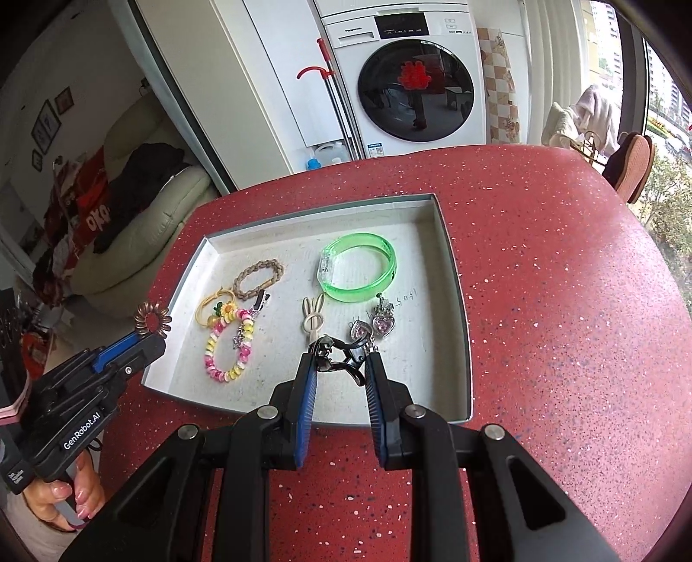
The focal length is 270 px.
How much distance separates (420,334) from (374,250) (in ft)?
0.330

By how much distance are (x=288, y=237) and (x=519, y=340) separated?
0.863ft

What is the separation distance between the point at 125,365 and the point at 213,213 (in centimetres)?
37.7

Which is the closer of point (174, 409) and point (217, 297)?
point (174, 409)

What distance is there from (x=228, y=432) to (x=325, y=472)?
121 mm

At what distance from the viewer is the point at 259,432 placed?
0.068 metres

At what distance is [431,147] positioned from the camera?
1.033 meters

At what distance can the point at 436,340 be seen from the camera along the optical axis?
188mm

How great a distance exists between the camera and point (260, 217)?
0.369 m

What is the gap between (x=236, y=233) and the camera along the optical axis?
12.17 inches

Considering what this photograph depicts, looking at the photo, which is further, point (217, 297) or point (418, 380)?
point (217, 297)

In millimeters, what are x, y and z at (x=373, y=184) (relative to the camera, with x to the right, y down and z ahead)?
(47, -151, 337)

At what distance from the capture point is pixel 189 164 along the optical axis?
1.015 meters

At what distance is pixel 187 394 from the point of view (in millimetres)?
224

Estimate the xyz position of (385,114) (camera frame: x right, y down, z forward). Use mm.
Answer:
(198, -775, 935)

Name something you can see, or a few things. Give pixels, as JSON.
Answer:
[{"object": "black clip", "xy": [341, 359]}]

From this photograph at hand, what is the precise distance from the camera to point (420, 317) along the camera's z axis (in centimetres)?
20.3

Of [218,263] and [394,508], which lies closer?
[394,508]
